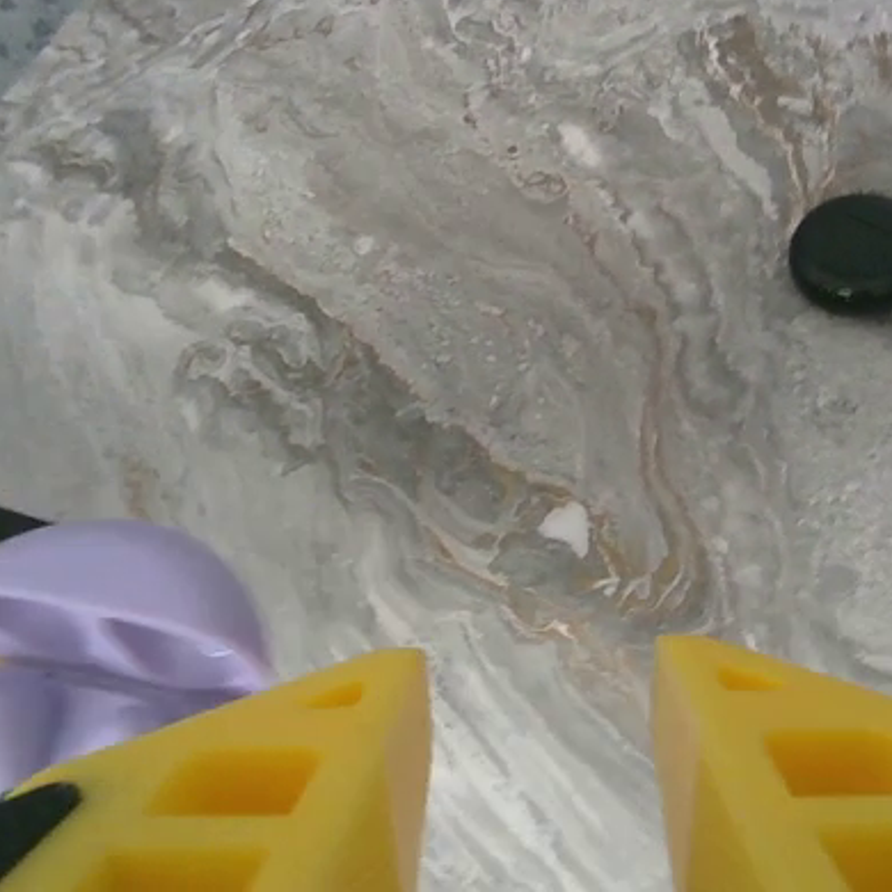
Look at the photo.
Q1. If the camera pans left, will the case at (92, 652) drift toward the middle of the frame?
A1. Yes

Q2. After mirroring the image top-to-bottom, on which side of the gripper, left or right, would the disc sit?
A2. Right

